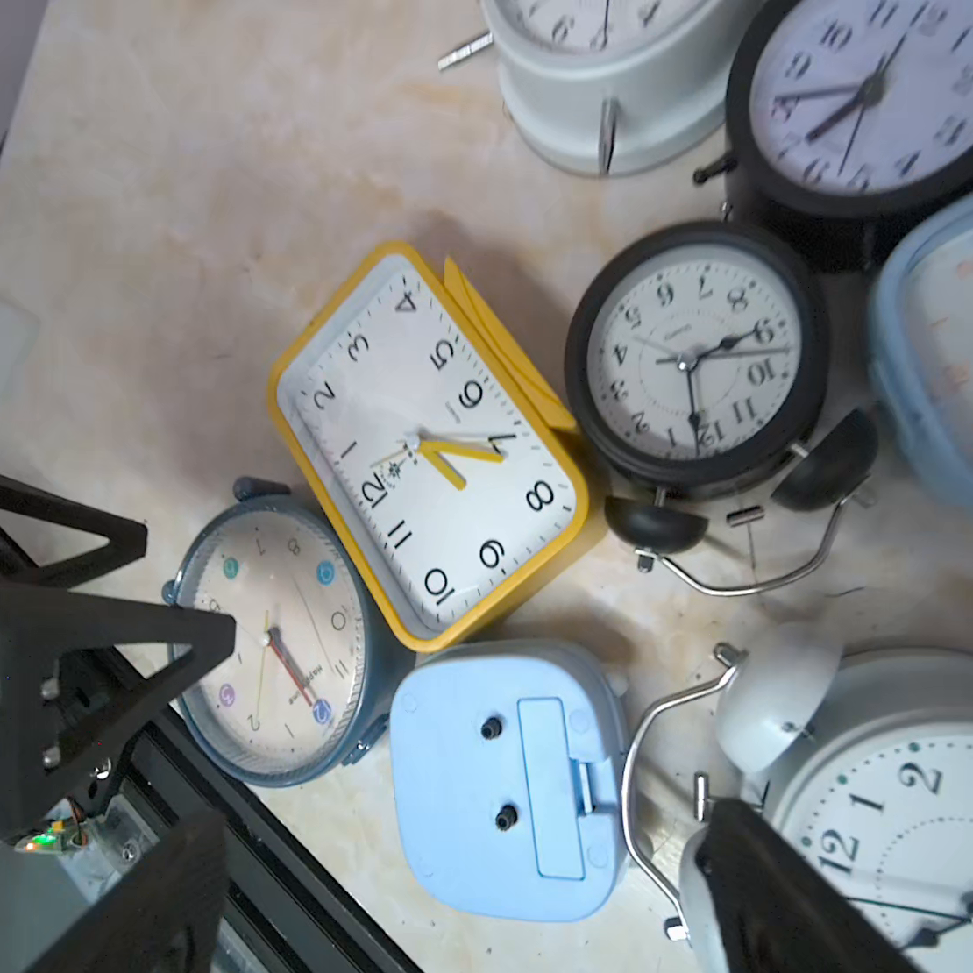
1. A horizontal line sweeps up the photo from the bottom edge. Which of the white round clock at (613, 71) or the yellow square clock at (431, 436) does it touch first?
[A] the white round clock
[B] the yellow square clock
[B] the yellow square clock
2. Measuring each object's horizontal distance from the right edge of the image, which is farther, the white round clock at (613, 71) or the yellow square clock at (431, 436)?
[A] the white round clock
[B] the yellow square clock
[B] the yellow square clock
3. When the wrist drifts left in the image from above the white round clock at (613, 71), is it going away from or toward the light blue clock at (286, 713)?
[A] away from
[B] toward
[B] toward
